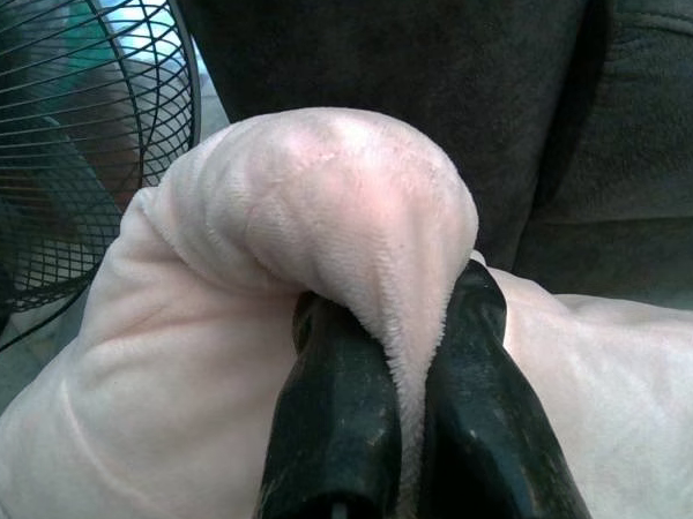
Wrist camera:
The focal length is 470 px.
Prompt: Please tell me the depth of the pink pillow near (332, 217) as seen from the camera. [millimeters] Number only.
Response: 63

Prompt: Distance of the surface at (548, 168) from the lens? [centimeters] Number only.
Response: 32.5

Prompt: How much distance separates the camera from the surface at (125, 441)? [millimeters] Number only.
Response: 123

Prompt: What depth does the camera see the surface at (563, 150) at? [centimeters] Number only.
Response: 30.9

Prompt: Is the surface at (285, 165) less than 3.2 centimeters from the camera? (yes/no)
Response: No

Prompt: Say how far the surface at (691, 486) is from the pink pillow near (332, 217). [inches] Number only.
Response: 5.3

